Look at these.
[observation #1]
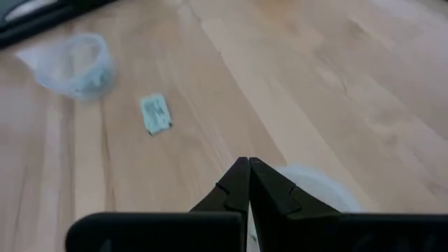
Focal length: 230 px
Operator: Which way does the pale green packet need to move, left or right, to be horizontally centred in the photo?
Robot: right
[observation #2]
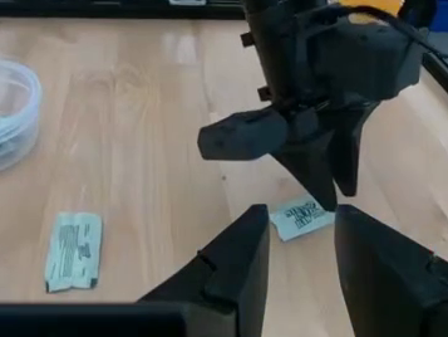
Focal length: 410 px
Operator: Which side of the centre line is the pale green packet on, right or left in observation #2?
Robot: left
